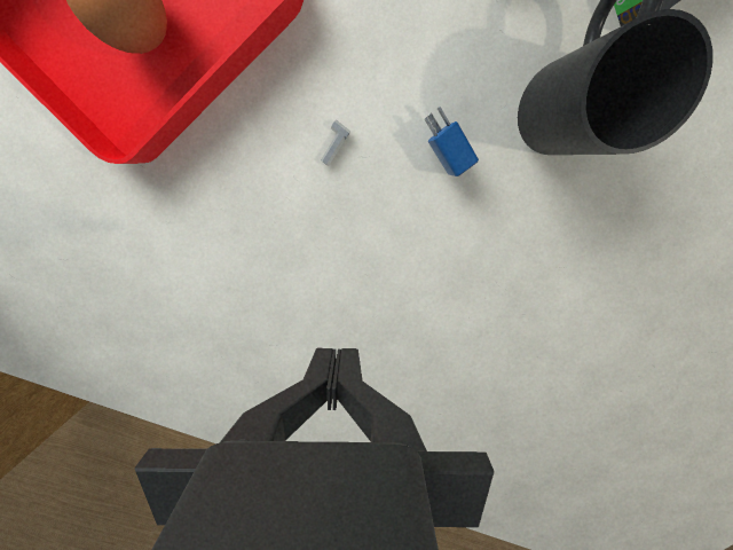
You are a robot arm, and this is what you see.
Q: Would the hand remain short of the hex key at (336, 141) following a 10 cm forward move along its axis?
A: yes
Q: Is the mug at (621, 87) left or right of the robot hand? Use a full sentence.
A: To line up with the mug at (621, 87), the gripper must shift right.
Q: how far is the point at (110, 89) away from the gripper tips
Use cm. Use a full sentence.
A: From the end effector fingertips to the point at (110, 89) it is 31.0 cm.
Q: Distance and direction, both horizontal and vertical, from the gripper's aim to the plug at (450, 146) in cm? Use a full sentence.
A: The end effector points straight at the plug at (450, 146) after shifting 8.3 cm to the right and 9.2 cm up.
